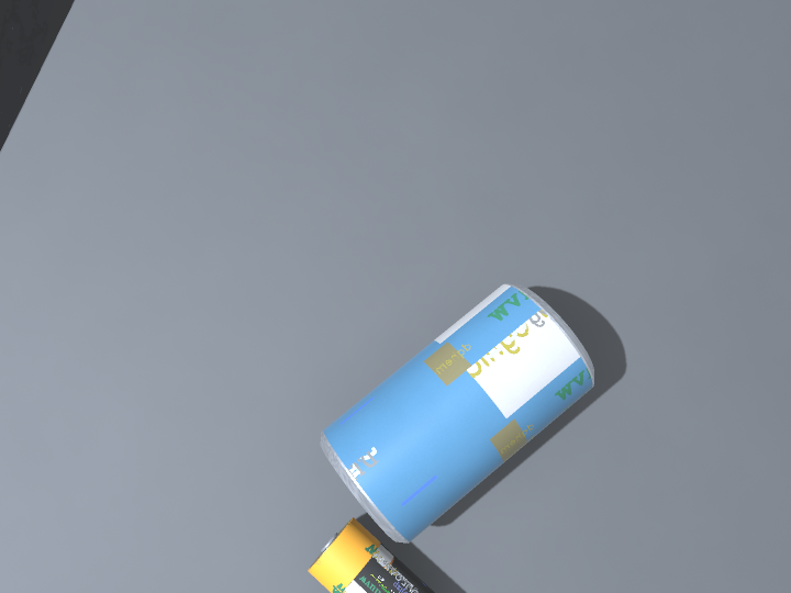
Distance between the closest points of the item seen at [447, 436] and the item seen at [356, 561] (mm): 8 millimeters
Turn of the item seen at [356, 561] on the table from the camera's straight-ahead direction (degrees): 48°
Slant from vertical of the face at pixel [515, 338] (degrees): 75°
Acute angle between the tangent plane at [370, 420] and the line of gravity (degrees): 48°
